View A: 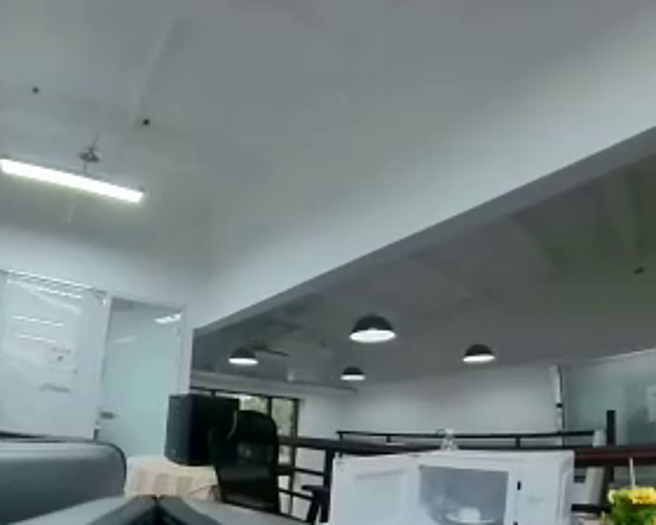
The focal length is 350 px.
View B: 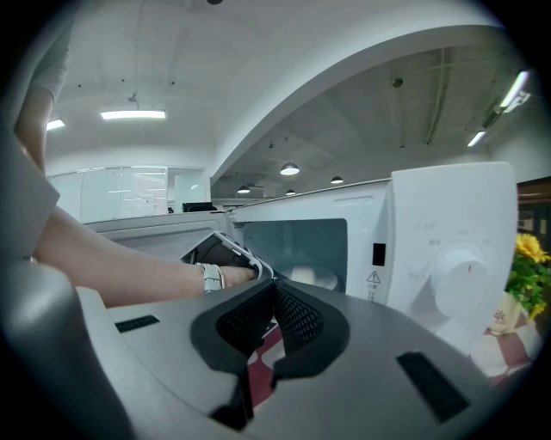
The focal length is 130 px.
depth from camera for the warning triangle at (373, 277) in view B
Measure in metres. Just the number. 0.11
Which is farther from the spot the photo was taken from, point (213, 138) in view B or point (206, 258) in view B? point (213, 138) in view B
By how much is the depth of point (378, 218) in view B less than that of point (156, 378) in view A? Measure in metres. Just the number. 3.43
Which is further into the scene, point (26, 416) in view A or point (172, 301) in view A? point (172, 301) in view A
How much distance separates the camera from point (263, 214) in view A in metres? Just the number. 3.63
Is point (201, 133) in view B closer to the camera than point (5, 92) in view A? no
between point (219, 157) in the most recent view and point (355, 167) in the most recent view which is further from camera point (355, 167) in the most recent view
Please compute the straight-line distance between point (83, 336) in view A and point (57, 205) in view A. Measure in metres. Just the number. 1.59
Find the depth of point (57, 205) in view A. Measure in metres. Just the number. 3.20
